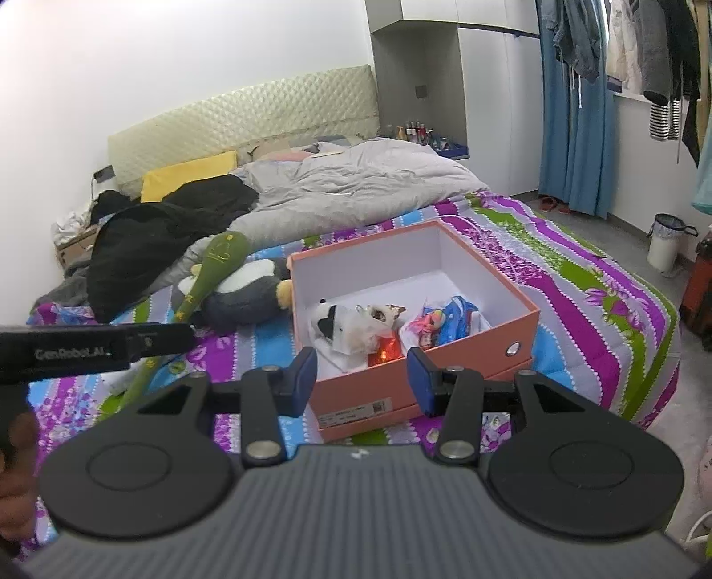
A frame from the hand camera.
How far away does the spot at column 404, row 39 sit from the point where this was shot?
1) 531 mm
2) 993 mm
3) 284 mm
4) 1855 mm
4

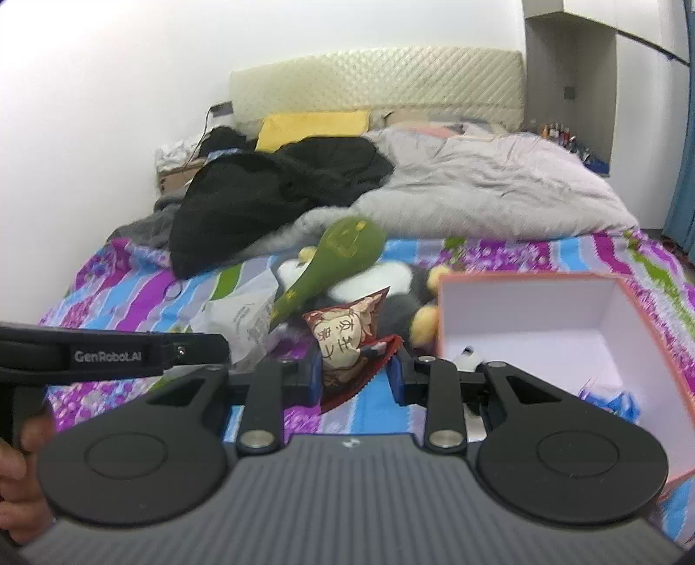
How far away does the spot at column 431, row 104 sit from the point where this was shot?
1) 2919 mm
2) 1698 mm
2

